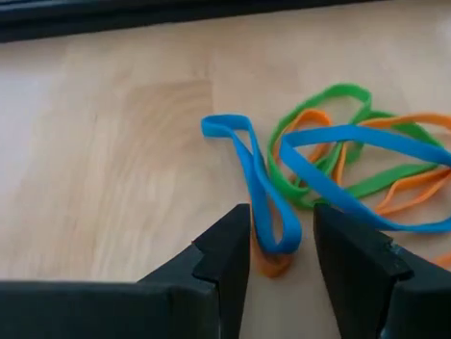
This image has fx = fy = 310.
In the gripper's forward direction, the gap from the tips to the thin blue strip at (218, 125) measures 1.8 in.
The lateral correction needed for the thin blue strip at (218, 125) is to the left.
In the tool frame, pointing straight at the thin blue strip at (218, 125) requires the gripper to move up.
